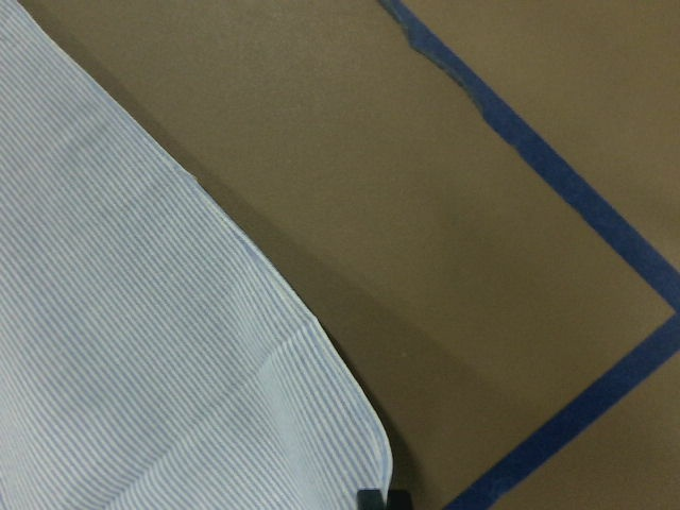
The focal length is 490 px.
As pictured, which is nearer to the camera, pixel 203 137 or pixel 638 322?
pixel 638 322

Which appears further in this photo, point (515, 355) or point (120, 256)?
point (120, 256)

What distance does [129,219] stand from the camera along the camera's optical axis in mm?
206

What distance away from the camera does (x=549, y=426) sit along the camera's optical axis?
0.574 feet

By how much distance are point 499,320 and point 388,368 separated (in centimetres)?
4.5

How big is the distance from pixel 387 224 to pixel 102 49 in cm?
14.9

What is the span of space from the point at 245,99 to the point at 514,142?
108 mm

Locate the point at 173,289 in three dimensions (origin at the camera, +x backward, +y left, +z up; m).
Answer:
(-0.201, 0.069, -0.015)

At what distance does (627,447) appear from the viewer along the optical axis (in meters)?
0.170

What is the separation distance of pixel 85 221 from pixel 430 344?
15.3cm

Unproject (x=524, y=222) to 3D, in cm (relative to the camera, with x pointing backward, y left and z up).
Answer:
(-18.0, -6.7, 1.1)

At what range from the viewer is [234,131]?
0.203m

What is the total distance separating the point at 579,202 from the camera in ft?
0.582

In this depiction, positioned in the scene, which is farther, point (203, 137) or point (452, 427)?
point (203, 137)

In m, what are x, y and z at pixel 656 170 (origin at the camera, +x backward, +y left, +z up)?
(-0.173, -0.111, 0.029)

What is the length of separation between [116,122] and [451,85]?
141mm

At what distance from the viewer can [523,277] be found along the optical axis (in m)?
0.179

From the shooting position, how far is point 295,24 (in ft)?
0.659

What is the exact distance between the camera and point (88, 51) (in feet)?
0.714

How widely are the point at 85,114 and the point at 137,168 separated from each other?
1.41 inches

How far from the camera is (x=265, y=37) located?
0.666 feet
